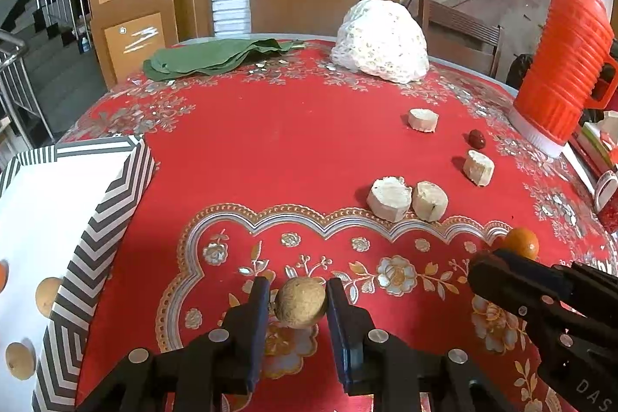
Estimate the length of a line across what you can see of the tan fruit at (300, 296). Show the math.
Real span ~ 2.3 cm
Endpoints: (300, 276), (300, 329)
Span in the image = 329 - 276 = 53 px
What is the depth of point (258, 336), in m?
0.084
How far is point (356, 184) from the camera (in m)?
0.201
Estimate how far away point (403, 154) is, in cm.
22.8
